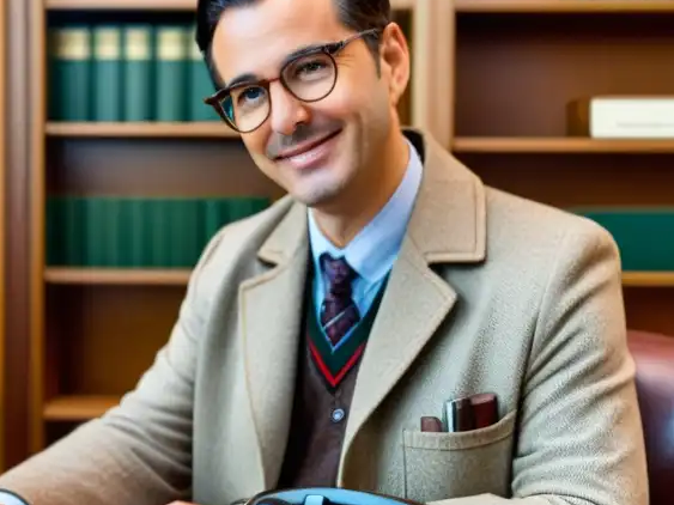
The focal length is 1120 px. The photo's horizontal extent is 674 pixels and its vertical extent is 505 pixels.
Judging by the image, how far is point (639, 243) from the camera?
3124mm

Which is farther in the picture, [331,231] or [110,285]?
[110,285]

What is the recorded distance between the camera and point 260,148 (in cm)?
153

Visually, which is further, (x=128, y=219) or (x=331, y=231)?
(x=128, y=219)

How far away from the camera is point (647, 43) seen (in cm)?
338

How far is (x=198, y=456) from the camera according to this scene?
1633mm

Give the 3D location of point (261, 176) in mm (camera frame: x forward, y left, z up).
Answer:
(3436, 232, 233)

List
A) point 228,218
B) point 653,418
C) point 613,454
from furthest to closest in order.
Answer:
point 228,218, point 653,418, point 613,454

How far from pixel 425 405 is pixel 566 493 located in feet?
0.84

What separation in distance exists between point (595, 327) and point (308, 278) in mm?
437

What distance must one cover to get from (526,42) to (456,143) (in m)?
0.50

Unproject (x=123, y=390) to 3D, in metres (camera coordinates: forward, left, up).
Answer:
(3.50, 0.67, -0.43)

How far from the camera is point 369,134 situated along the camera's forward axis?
152cm

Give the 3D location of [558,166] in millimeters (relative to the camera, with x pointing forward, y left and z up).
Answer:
(3397, -666, 257)

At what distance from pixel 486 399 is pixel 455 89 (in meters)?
2.10

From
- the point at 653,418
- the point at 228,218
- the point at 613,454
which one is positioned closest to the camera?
the point at 613,454

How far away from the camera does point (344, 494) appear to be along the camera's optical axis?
1019 millimetres

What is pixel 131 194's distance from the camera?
346cm

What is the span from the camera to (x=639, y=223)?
3.12 metres

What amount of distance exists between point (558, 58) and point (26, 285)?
1704 millimetres

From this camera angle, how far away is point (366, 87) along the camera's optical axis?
1.51 m

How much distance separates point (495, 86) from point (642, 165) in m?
0.50

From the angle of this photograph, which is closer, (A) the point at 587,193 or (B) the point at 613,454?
(B) the point at 613,454
